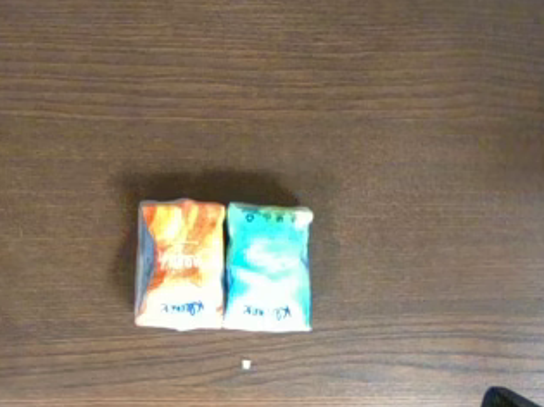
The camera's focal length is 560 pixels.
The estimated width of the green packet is 2 inches.
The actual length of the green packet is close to 3 inches.
